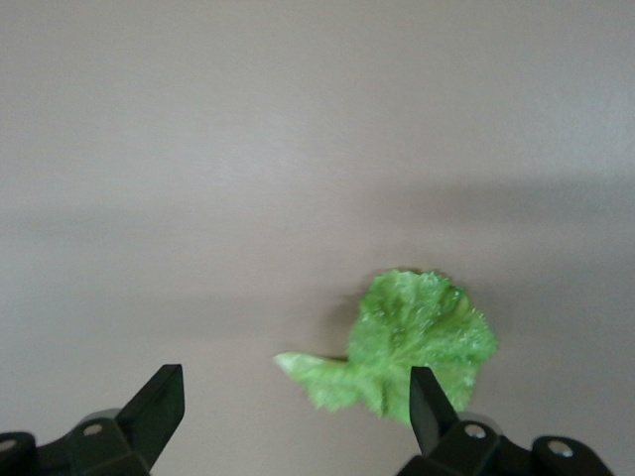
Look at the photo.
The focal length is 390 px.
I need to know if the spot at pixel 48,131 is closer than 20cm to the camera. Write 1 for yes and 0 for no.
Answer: 0
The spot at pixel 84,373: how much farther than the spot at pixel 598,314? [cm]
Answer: 7.1cm
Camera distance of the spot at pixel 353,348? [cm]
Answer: 30.8cm
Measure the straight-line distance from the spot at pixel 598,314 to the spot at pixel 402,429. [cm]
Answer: 17.8cm
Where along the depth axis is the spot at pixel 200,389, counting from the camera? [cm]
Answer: 34.3cm
